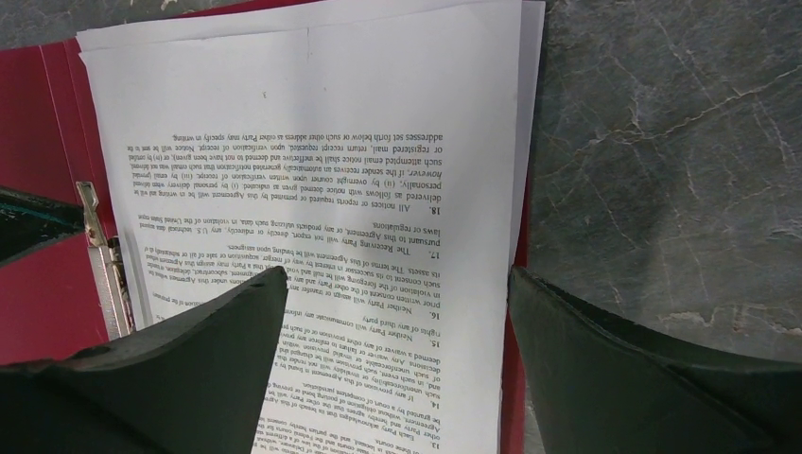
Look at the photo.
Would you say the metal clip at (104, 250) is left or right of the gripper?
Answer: Left.
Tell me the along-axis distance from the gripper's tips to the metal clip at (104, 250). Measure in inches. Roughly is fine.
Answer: 2 inches.
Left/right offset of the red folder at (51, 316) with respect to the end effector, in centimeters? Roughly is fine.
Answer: Left 23 centimeters.
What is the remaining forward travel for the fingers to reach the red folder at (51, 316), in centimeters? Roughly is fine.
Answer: 5 centimeters.
